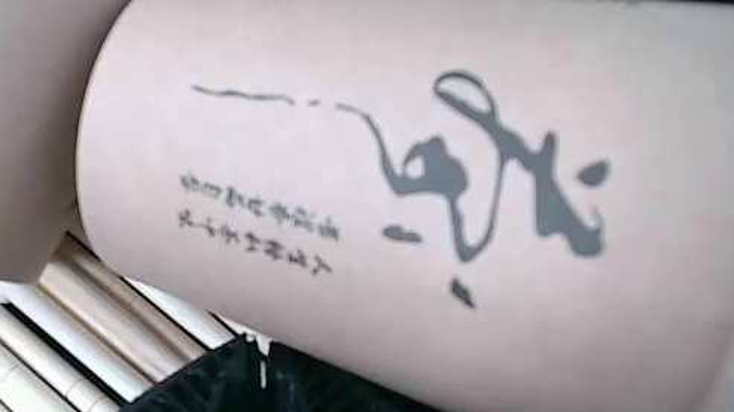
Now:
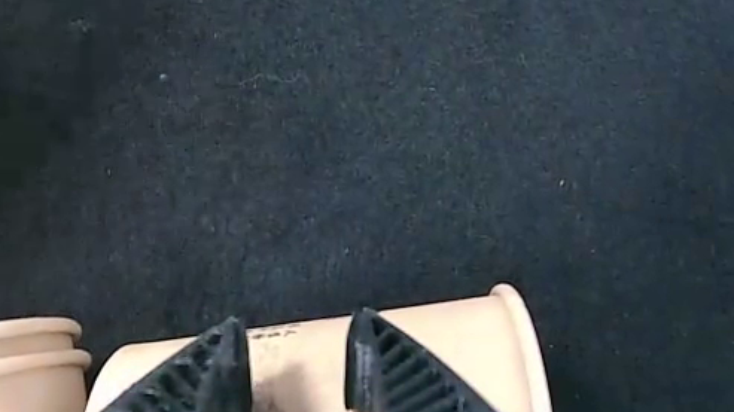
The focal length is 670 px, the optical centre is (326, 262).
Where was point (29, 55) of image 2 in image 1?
out of view
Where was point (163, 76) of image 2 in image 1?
out of view
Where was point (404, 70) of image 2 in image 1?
out of view
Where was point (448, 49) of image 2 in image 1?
out of view
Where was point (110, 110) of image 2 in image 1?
out of view
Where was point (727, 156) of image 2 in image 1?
out of view
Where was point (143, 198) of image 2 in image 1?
out of view
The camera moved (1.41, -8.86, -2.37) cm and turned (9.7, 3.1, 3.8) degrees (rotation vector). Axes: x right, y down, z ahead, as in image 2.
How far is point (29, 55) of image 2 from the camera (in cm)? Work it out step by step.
In image 1: out of view, so can't triangulate
Depth by eye ≈ 23.8 cm
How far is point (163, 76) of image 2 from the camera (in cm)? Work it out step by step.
In image 1: out of view, so can't triangulate
Depth by eye ≈ 23.2 cm
